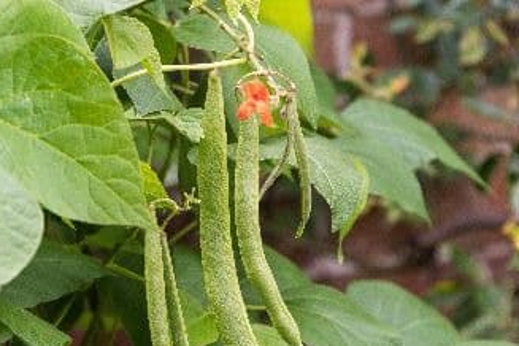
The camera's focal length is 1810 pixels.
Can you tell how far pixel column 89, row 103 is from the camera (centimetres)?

104.1

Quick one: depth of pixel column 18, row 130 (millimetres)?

1034

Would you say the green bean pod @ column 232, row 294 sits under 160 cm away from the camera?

Yes.

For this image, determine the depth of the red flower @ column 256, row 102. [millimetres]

1066

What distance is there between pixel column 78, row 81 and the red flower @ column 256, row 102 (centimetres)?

10.6

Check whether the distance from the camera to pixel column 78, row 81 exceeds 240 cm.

No.

